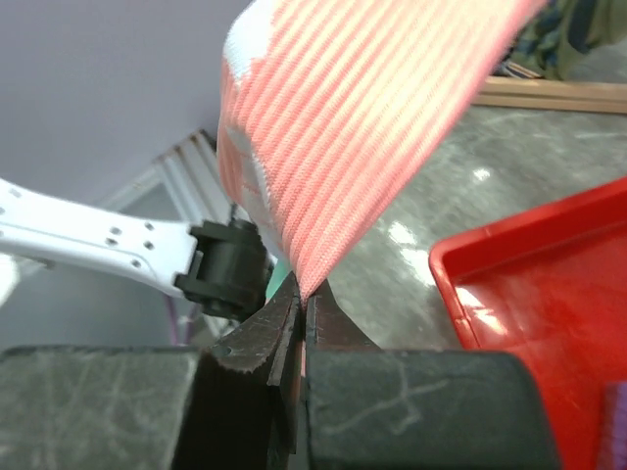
> Find out if point (x=138, y=124) is farther than 110 cm from the camera
no
> depth of point (x=425, y=149)
I need it in cm. Number only.
11.9
> I'd like to know how much farther point (x=136, y=47) is than point (x=272, y=155) from where the camera is. I need it in cm. Number only.
34.9
> Of point (x=17, y=326) and point (x=603, y=228), which has the smaller depth?
point (x=603, y=228)
> How long would a straight line from point (x=138, y=124) to point (x=136, y=47) be (cm)? Number only.
11.1
